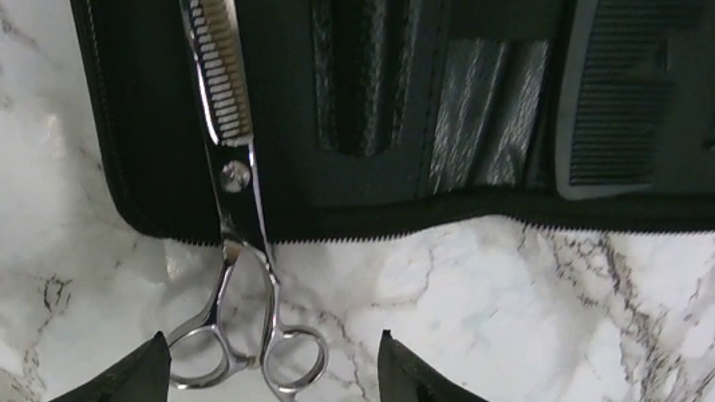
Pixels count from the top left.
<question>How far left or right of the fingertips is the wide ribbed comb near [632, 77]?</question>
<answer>I'd say 3.9 in to the right.</answer>
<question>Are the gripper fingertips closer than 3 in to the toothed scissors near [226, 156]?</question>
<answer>Yes.</answer>
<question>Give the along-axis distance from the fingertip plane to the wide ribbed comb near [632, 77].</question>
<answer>Around 2.1 in forward.</answer>
